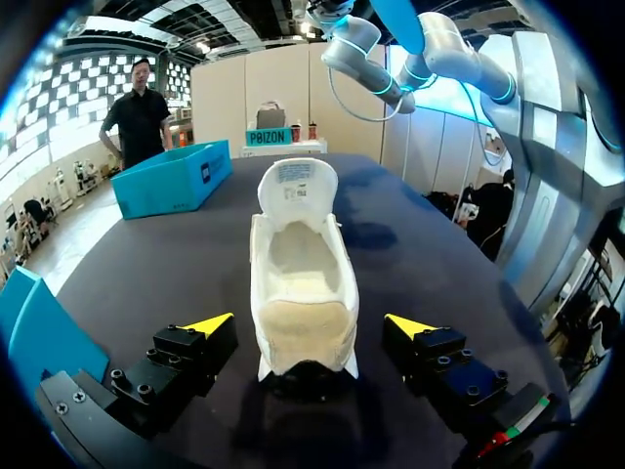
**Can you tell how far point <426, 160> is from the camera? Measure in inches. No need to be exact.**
About 84 inches

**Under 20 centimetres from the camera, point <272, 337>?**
Yes

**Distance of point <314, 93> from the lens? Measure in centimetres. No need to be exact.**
About 181 centimetres

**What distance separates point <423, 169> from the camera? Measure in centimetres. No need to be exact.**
About 221 centimetres

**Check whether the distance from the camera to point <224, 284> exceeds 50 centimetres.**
No

